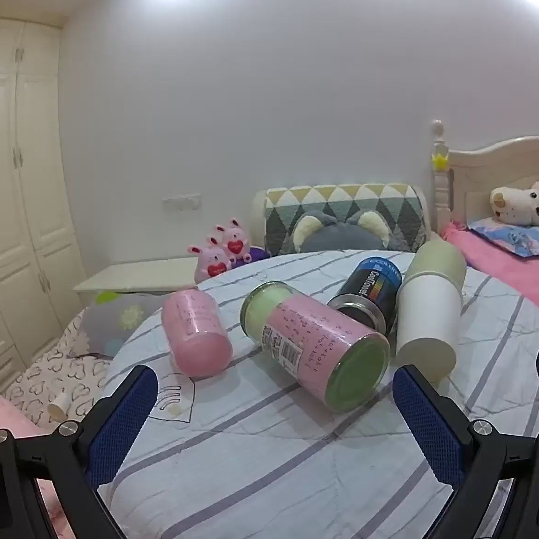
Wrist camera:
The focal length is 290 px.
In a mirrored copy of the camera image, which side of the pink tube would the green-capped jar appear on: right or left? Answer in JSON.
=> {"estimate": "left"}
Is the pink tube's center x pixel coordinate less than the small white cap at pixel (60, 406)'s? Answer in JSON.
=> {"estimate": "no"}
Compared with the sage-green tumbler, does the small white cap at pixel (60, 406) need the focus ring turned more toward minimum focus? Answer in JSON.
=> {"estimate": "no"}
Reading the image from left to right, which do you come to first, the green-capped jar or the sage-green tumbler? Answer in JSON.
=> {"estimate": "the green-capped jar"}
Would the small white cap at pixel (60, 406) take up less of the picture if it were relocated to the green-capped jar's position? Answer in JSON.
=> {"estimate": "no"}
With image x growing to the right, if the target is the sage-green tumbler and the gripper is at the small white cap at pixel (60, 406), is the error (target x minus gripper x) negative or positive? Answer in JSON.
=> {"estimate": "positive"}
